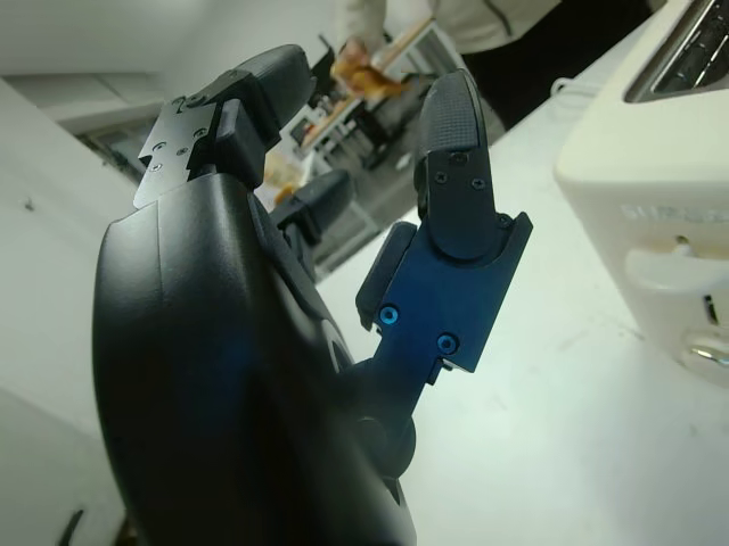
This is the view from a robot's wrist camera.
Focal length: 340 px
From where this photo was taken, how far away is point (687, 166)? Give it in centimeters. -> 12.1
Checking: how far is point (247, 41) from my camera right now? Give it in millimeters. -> 4061
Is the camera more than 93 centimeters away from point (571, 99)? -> Nope.
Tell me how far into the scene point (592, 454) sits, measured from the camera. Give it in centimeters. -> 21.4
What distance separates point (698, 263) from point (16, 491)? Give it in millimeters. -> 2476
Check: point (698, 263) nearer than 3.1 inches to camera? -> Nope.
